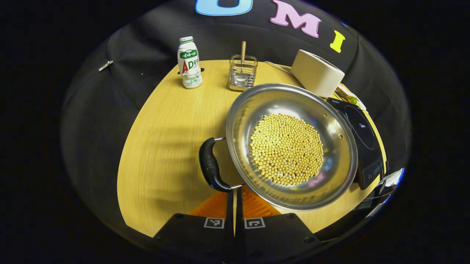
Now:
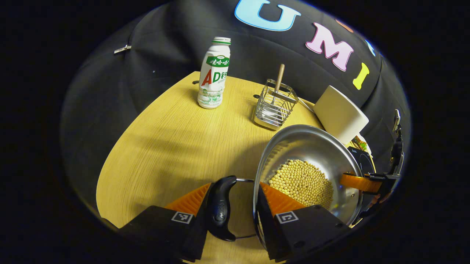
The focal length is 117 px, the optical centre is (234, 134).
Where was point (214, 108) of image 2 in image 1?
[197, 86]
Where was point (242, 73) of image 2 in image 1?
[218, 55]
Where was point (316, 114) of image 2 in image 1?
[294, 75]
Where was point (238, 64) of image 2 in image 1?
[213, 49]
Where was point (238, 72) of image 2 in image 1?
[215, 55]
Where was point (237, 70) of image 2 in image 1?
[213, 53]
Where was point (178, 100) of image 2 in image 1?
[168, 89]
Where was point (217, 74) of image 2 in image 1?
[190, 62]
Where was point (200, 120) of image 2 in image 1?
[188, 97]
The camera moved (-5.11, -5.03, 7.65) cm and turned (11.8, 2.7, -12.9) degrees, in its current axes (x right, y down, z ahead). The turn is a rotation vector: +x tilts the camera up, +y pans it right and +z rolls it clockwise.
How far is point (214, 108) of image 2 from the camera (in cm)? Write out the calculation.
Match in image 1: (197, 86)
Lens distortion: too large to triangulate
Depth by eye ≈ 27.7 cm
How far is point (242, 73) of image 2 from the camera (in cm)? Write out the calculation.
Match in image 1: (218, 55)
Lens distortion: too large to triangulate
Depth by eye ≈ 52.3 cm
